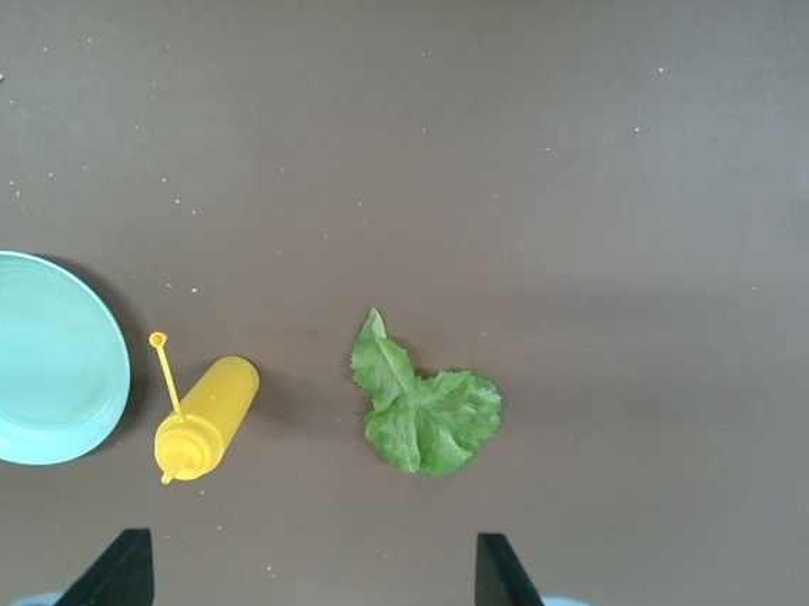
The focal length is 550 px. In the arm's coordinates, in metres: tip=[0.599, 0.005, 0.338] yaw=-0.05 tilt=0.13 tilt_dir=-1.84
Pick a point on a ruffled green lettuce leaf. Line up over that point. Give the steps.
Ruffled green lettuce leaf: pixel (425, 405)
Where the gripper would land: (351, 318)
Gap right in the image ≈ 0.068 m
Gap up in the image ≈ -0.079 m
Image right, in the arm's axes = (cos(yaw), sin(yaw)) = (cos(-0.05), sin(-0.05)) = (0.999, -0.050)
Image up, in the arm's axes = (-sin(yaw), cos(yaw)) = (0.050, 0.999)
Move = gap right × image right + gap up × image up = 0.068 × (0.999, -0.050) + (-0.079) × (0.050, 0.999) = (0.064, -0.082) m
New position = tip + move = (0.599, 0.005) + (0.064, -0.082) = (0.663, -0.077) m
Length of the move = √(0.064² + (-0.082)²) = 0.104 m
Lined up to begin with (within 0.02 m)? 0.104 ≥ 0.02, so no
